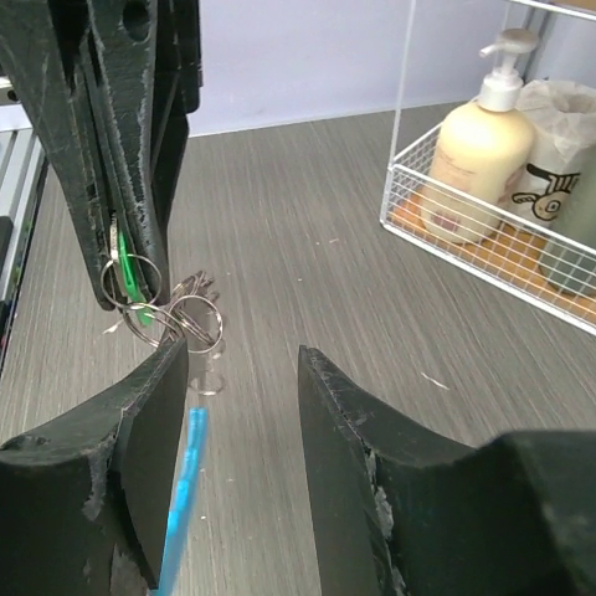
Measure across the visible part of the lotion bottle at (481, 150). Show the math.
Actual size ≈ 18.7 cm
Opposite edges: (446, 240), (528, 31)
Size in the image = √((528 - 446)² + (240 - 31)²) = 225 px
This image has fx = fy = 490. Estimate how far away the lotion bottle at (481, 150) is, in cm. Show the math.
Depth = focal length × actual size / size in the image = 490 × 18.7 / 225 = 40.7 cm
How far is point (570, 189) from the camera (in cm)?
43.7
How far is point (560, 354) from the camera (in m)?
0.411
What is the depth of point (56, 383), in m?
0.426
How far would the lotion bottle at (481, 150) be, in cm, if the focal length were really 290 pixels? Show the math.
Depth = focal length × actual size / size in the image = 290 × 18.7 / 225 = 24.1 cm
